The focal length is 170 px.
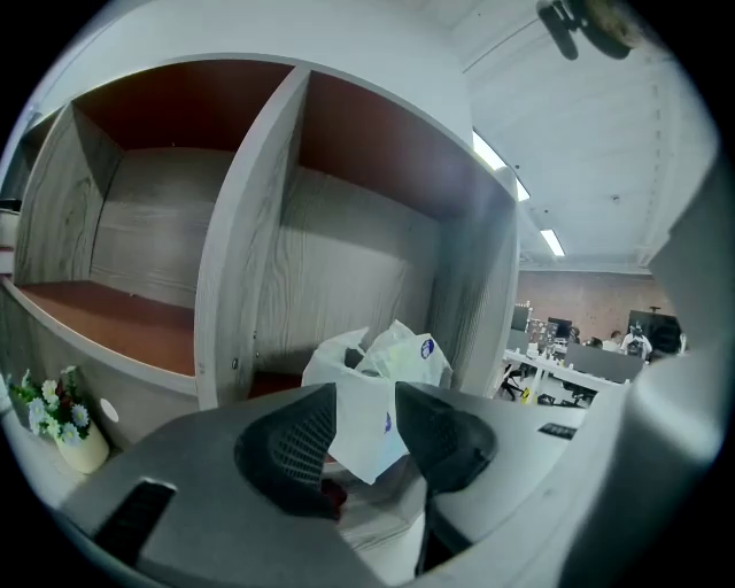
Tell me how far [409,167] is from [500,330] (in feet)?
0.684

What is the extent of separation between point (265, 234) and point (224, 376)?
117 mm

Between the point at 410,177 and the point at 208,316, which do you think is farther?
the point at 410,177

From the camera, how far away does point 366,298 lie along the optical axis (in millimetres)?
237

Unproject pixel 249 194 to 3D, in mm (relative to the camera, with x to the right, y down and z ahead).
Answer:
(-63, -54, 75)

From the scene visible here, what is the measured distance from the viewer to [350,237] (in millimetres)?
220

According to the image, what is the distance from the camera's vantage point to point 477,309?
0.647 feet

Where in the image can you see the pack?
(391, 361)

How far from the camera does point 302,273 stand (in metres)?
0.201

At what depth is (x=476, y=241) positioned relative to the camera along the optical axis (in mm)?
208

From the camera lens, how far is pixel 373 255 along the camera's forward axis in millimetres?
235

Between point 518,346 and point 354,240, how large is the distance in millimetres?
2336

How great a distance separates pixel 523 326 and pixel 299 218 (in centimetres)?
241.9

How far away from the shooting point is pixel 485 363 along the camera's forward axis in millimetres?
174

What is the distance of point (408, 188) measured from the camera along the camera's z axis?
0.205 meters

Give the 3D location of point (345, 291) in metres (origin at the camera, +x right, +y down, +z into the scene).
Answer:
(-0.029, -0.004, 0.224)

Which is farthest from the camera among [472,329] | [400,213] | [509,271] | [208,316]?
[400,213]

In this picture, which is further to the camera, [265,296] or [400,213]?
[400,213]
